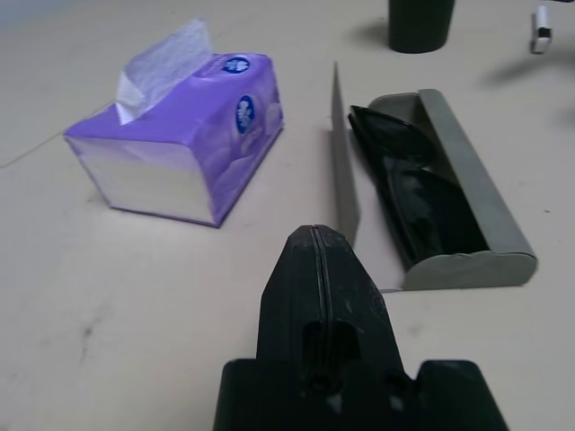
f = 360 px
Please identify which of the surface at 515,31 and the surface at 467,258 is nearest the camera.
surface at 467,258

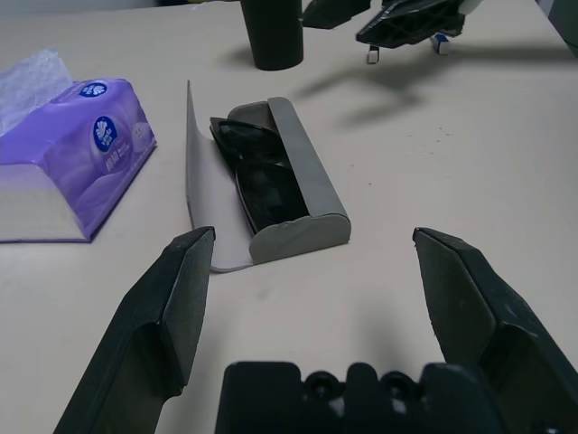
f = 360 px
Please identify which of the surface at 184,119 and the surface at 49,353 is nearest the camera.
surface at 49,353

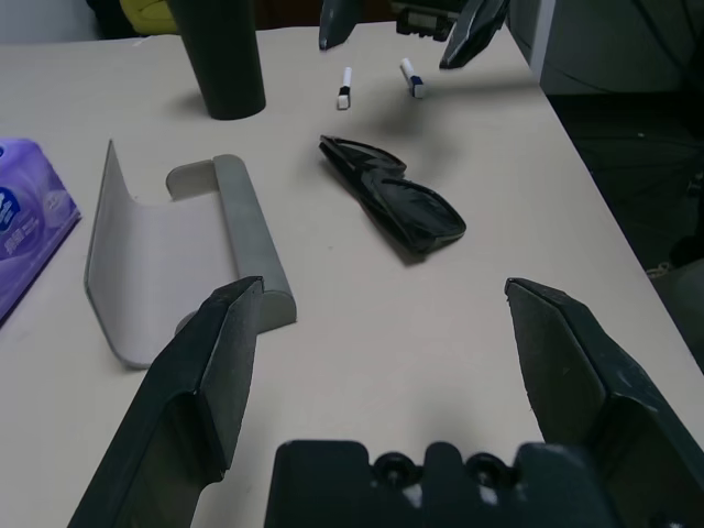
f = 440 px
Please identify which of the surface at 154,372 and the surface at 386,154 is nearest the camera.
surface at 154,372

